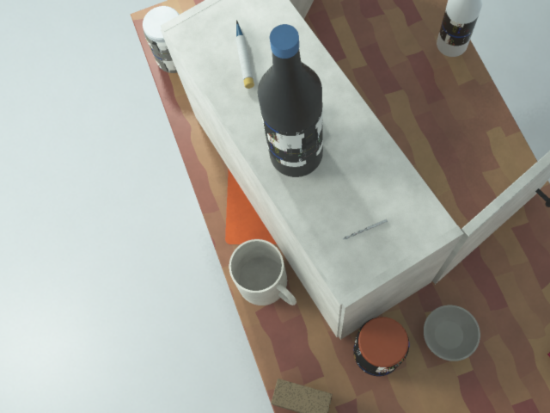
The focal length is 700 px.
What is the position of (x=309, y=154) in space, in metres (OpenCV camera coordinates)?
(0.046, -0.068, 0.918)

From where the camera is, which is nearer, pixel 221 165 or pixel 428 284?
pixel 428 284

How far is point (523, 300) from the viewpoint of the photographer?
121.1 centimetres

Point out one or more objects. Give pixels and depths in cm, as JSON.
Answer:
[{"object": "bottle", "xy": [291, 107], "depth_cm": 79.2}, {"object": "jar", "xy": [381, 346], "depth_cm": 106.8}, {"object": "mug", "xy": [259, 273], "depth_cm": 125.5}, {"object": "box", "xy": [300, 397], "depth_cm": 112.8}]

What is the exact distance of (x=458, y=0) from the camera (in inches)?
48.12

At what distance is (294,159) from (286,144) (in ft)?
0.156

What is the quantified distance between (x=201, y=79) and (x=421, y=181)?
356 millimetres

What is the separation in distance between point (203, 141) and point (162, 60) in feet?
0.577

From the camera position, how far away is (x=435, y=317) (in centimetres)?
119.8

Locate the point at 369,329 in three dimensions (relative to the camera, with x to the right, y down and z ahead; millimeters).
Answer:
(145, 189, 1077)

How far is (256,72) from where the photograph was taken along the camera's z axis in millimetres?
1039

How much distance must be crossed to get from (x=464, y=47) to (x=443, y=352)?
58.1 cm

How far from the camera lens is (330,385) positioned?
1189 mm

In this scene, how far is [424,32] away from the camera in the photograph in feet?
4.562

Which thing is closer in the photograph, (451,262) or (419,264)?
(419,264)

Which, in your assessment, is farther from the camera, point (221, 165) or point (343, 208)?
point (221, 165)

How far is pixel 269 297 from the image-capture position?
1.186 meters

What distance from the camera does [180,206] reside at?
2.091 metres
